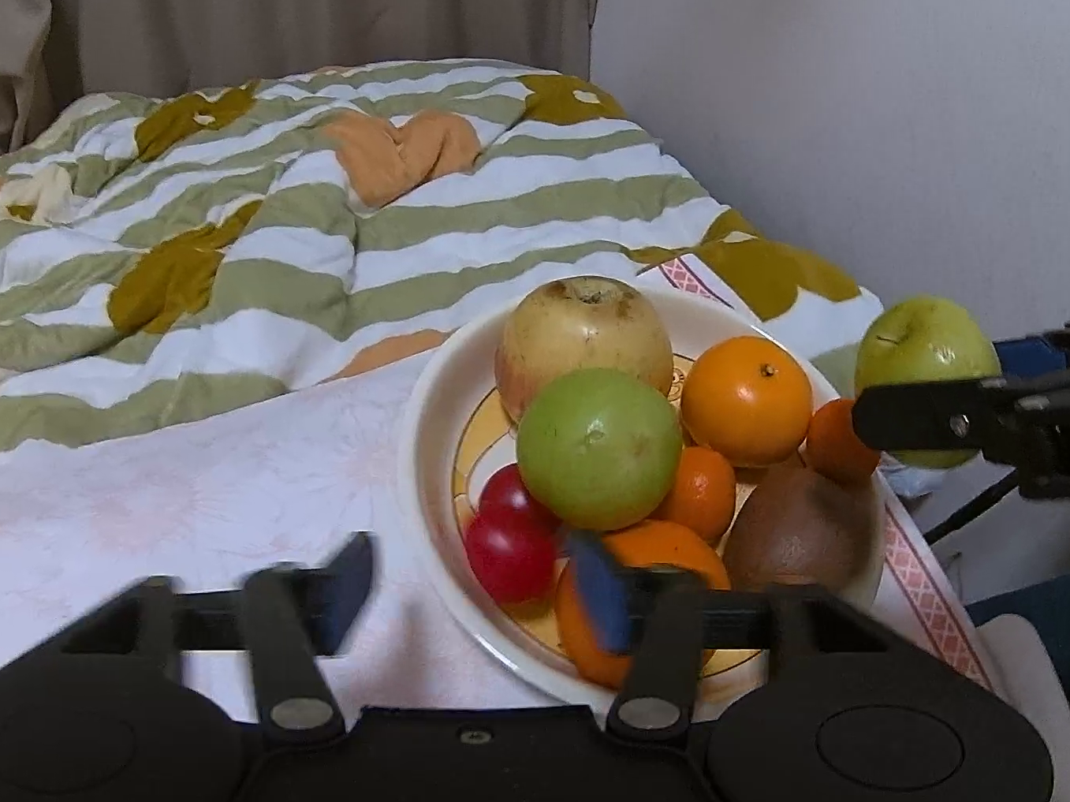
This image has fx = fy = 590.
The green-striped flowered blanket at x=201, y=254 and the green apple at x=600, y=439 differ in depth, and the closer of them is the green apple.
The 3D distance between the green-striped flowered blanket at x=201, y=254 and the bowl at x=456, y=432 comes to 46.7 centimeters.
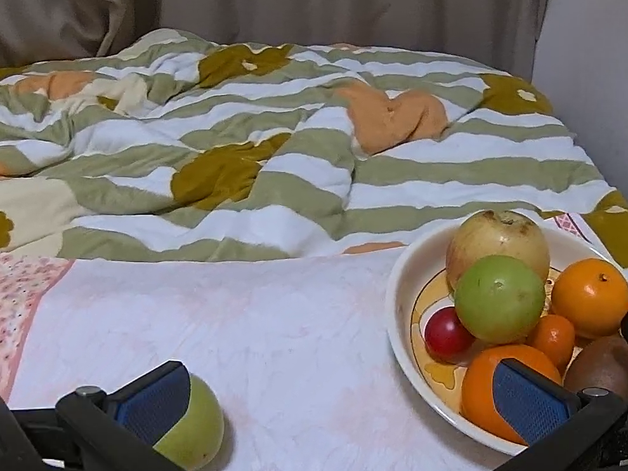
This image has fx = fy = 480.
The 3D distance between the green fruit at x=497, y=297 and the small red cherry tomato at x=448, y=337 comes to 4.9 centimeters.
